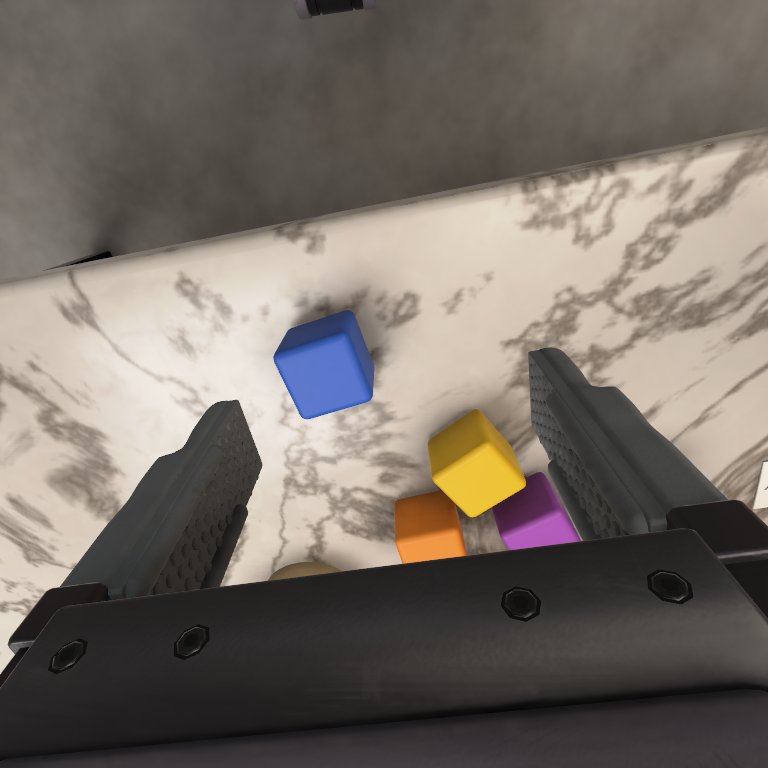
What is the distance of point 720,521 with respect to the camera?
0.234 ft

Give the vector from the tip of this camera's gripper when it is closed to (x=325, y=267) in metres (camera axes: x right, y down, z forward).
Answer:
(-0.047, -0.101, 0.203)

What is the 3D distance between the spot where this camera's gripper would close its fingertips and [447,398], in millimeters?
261

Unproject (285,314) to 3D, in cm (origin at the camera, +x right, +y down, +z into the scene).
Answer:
(-8.1, -5.7, 37.3)

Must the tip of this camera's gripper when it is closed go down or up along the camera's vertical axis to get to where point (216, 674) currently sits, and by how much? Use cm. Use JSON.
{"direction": "down", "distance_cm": 2.6}

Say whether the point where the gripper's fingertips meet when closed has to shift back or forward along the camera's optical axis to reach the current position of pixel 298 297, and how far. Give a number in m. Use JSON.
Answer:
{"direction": "forward", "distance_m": 0.214}

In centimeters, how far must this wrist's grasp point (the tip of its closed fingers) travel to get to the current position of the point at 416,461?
29.5

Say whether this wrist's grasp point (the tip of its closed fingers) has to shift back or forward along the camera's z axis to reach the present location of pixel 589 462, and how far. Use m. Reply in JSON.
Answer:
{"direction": "back", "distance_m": 0.059}

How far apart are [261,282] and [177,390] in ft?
0.430

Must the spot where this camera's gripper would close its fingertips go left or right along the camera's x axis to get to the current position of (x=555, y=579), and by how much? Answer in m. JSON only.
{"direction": "right", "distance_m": 0.021}

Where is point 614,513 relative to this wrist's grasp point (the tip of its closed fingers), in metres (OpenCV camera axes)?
(0.042, 0.015, -0.070)

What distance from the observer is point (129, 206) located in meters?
1.032

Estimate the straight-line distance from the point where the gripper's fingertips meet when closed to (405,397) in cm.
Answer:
25.5

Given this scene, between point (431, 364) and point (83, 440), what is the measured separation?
1.105 feet

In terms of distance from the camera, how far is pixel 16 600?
0.535 metres

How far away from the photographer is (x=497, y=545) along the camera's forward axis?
0.489m

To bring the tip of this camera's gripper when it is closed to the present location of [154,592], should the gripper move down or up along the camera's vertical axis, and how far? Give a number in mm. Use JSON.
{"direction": "down", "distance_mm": 34}

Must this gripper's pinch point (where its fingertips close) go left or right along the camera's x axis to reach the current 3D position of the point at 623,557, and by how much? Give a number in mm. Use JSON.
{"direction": "right", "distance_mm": 30}

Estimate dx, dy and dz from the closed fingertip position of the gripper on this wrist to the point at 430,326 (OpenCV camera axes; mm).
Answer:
(38, -57, 224)

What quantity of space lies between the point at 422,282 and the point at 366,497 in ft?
0.739
